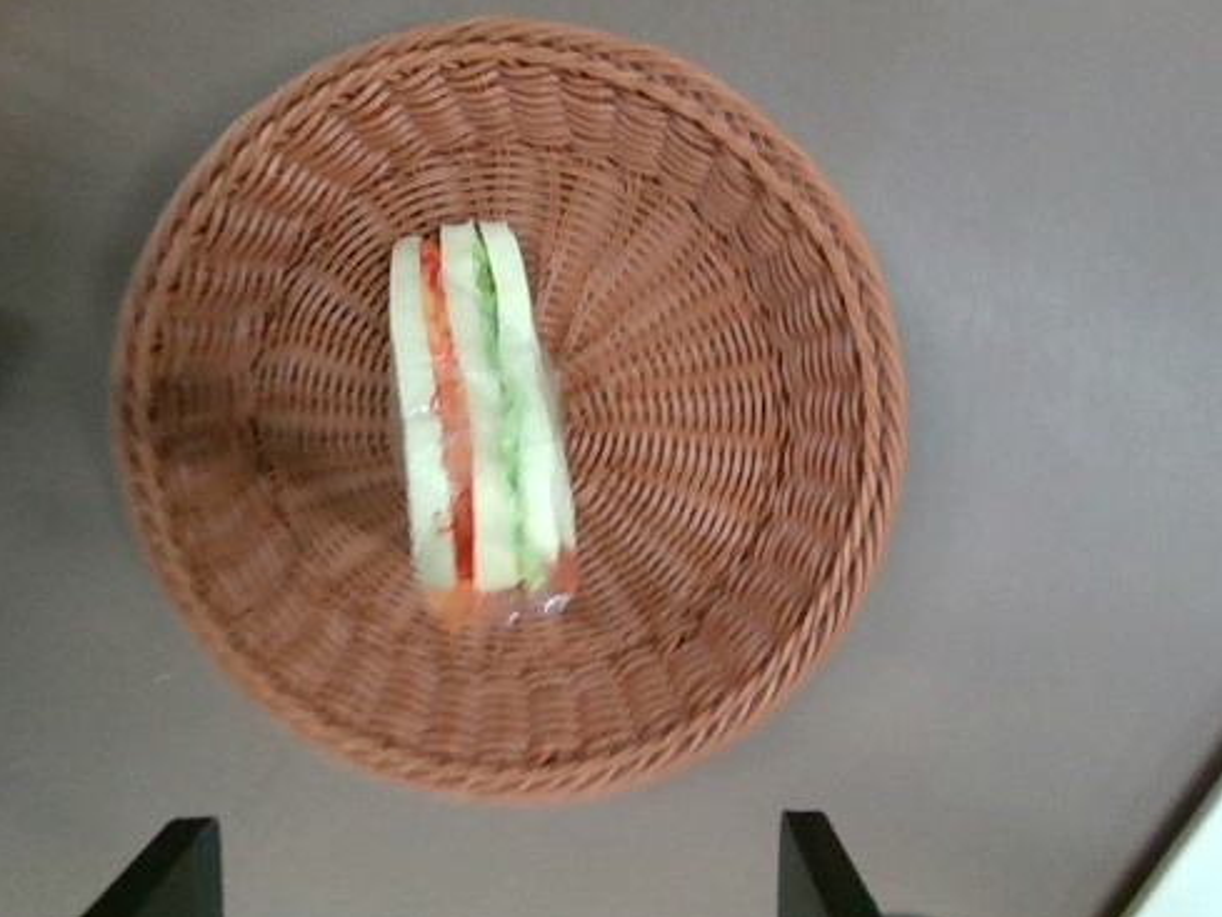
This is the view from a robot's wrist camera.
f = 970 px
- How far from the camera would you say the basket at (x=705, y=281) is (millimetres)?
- 391mm
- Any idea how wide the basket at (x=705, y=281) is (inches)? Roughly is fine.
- 11in
